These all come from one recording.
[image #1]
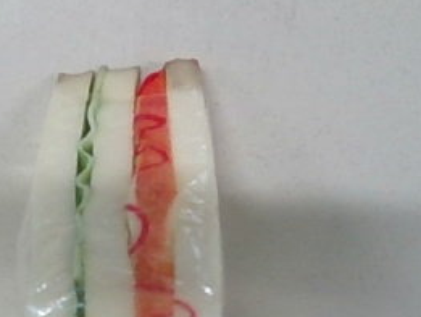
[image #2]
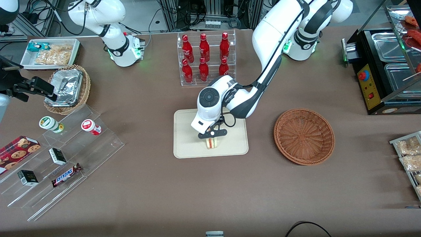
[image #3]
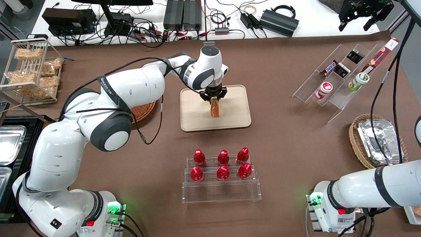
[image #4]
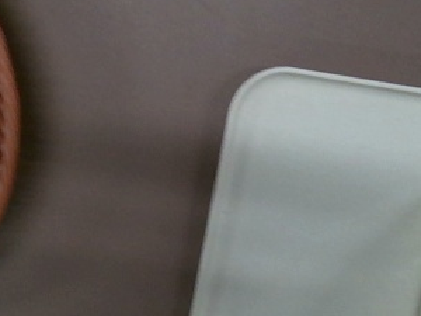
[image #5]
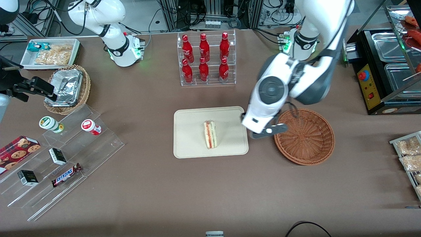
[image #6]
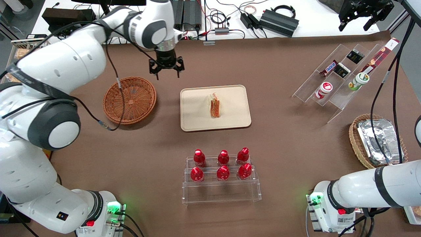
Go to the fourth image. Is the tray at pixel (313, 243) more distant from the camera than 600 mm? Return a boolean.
False
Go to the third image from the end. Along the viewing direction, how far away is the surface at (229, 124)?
369 mm.
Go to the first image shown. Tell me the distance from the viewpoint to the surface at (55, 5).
201 mm.
